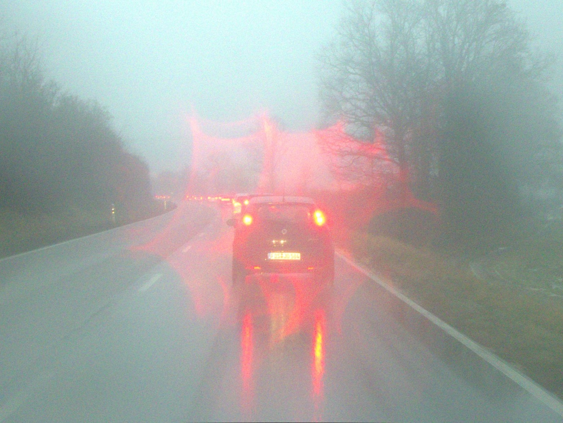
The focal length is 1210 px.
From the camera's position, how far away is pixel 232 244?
18537 millimetres

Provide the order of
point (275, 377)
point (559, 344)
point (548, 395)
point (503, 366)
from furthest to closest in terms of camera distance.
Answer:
point (275, 377), point (559, 344), point (503, 366), point (548, 395)

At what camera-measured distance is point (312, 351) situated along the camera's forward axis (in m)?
18.4

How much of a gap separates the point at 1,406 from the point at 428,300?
33.6ft

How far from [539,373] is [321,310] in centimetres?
813

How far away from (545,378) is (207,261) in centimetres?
908

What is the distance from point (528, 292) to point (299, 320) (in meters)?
4.19

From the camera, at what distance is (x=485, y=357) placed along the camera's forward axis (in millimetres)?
11538

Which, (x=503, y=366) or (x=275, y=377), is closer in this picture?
(x=503, y=366)

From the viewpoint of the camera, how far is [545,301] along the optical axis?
15486 millimetres

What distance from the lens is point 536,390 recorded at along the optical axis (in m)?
9.62

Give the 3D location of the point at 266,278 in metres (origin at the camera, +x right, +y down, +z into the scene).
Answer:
(-0.23, 1.02, 18.52)

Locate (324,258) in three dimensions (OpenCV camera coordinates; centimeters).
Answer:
(66, 72, 1856)

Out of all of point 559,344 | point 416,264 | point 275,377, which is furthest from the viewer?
point 416,264

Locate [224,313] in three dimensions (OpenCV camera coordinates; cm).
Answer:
(-88, 156, 1857)

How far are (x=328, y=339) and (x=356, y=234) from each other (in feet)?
5.37

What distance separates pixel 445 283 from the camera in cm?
1944

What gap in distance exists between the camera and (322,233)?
18630 millimetres

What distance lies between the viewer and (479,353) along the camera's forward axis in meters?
11.9

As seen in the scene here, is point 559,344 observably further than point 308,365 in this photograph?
No

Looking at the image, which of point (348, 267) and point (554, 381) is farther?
point (348, 267)

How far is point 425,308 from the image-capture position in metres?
16.1

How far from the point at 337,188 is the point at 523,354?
735 centimetres
